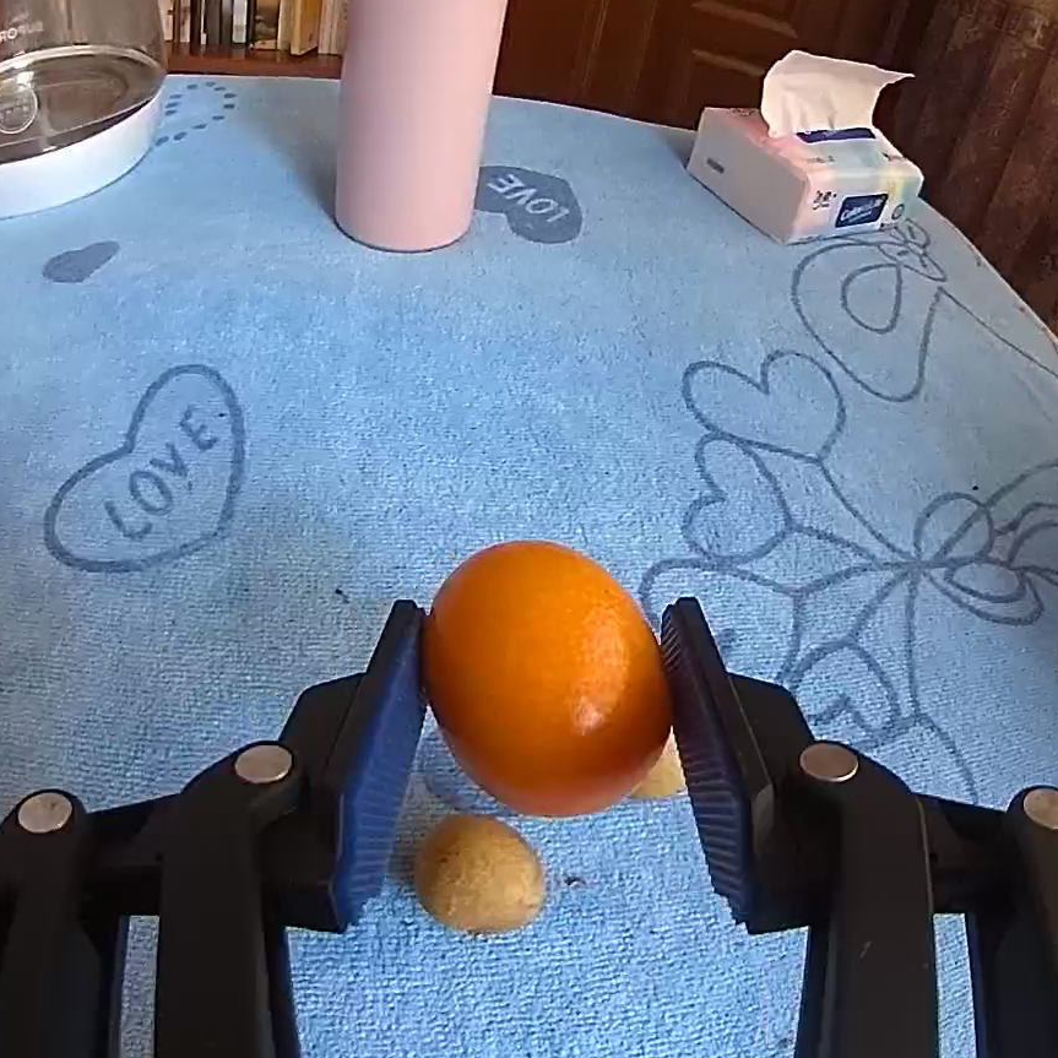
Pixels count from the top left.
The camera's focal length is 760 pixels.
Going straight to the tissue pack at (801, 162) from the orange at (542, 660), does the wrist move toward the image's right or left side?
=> Right
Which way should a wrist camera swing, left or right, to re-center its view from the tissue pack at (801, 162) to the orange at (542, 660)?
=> Left
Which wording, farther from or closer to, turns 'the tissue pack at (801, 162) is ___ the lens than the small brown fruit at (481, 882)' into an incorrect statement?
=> Closer to
